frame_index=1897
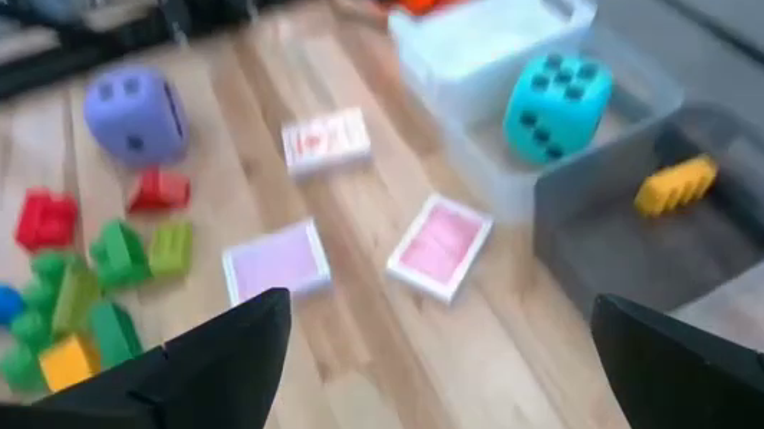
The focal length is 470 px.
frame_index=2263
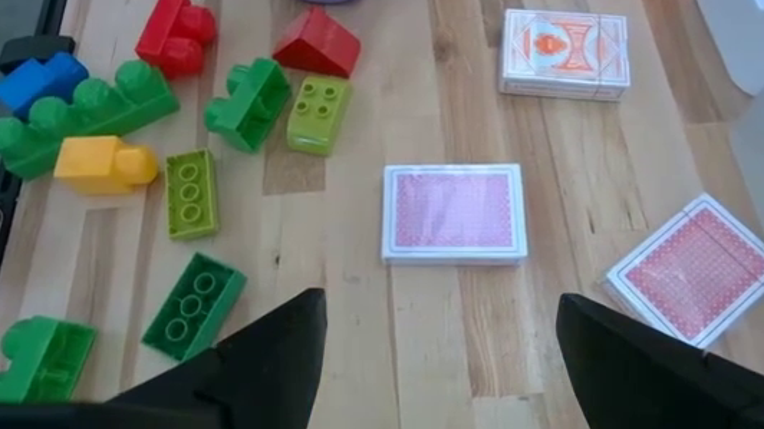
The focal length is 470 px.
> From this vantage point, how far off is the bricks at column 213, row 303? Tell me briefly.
The bricks at column 213, row 303 sits about 11.6 inches away.
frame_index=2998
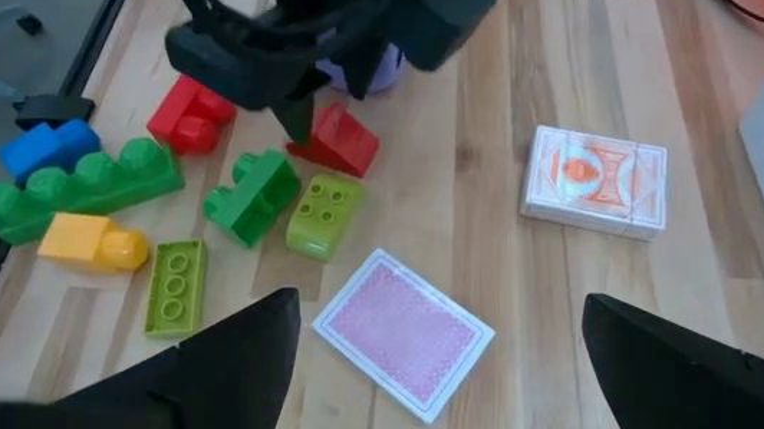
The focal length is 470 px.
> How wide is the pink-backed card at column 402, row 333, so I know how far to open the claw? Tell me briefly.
Approximately 3.6 inches.
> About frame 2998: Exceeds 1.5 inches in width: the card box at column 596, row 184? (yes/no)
Yes
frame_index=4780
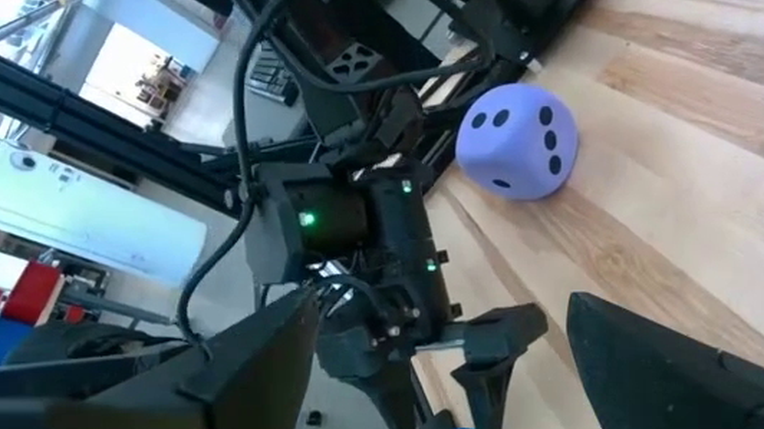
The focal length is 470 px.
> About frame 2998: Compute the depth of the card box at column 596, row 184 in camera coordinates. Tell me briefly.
The depth is 12.5 inches.
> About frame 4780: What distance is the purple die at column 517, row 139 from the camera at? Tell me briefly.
About 15.2 inches from the camera.
